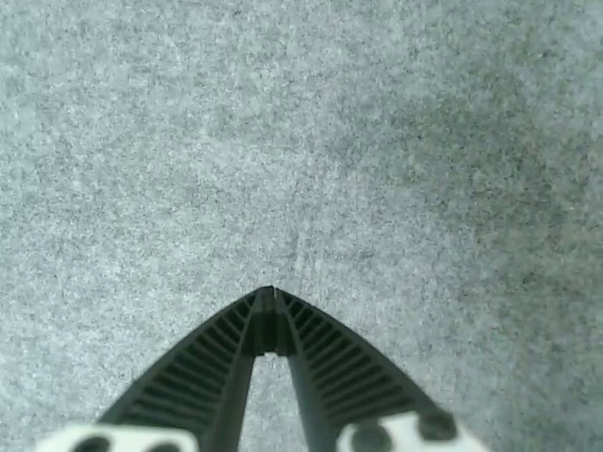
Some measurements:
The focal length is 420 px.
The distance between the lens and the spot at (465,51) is 24 cm.
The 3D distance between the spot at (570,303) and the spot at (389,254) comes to 11 cm.
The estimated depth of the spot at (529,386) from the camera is 25 cm.
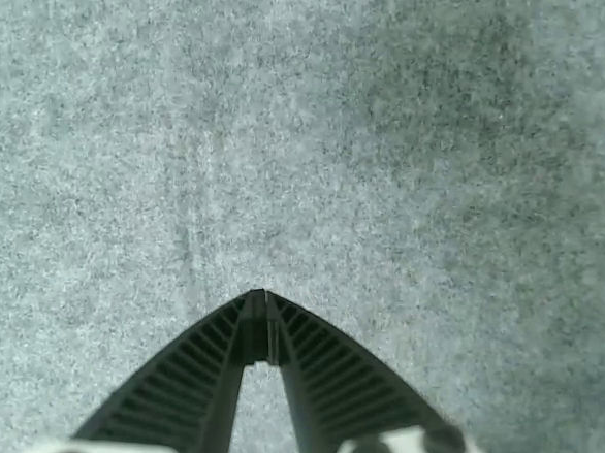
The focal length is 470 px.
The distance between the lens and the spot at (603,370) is 23 cm.
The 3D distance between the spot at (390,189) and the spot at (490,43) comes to 7 cm.
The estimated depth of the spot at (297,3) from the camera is 20 cm.
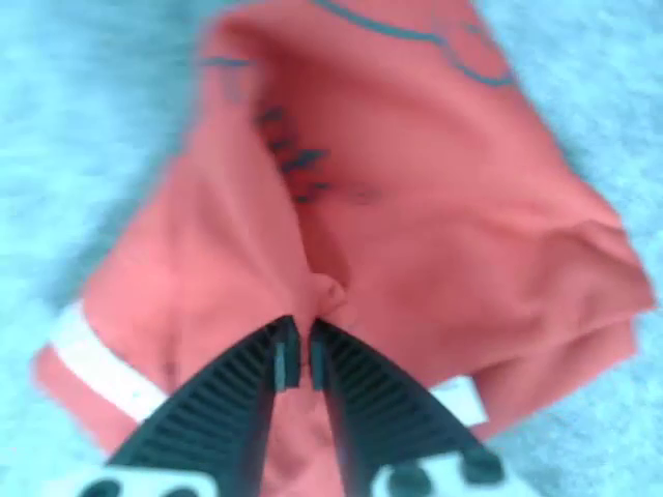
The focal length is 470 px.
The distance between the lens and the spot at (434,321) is 14 cm.
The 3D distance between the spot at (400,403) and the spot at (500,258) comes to 6 cm.
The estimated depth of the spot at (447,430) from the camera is 9 cm.
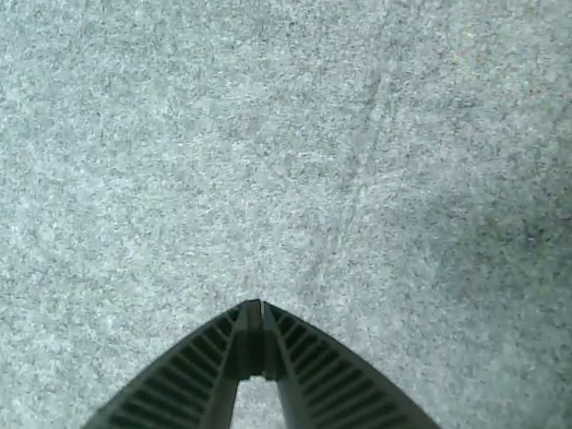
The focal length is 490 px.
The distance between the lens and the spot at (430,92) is 23 cm.
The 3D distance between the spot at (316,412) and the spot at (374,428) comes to 1 cm.
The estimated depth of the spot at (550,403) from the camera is 21 cm.
